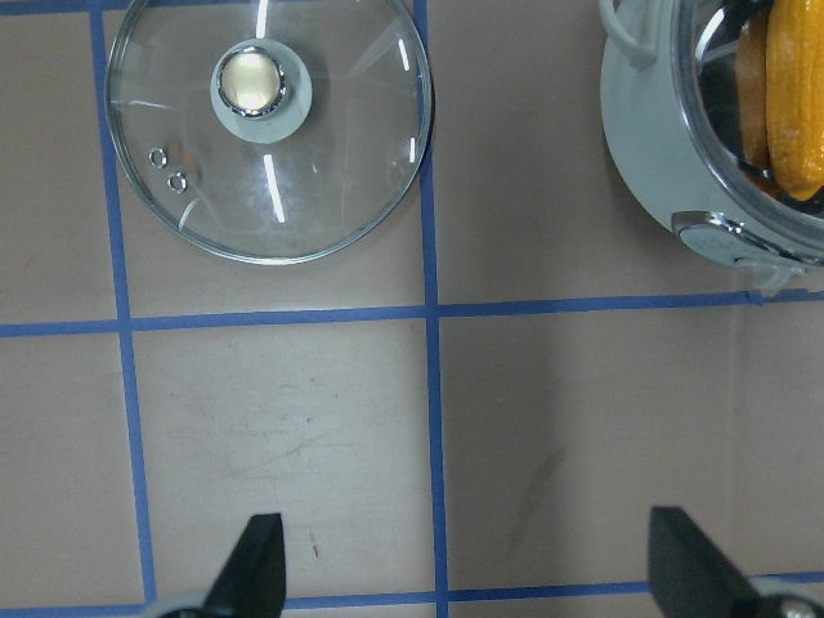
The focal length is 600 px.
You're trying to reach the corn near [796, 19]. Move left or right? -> right
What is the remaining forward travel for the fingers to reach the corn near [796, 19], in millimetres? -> about 229 millimetres
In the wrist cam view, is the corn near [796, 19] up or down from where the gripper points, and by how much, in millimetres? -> up 215 millimetres
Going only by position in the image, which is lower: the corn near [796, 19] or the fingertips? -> the fingertips
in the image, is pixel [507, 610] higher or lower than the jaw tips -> lower
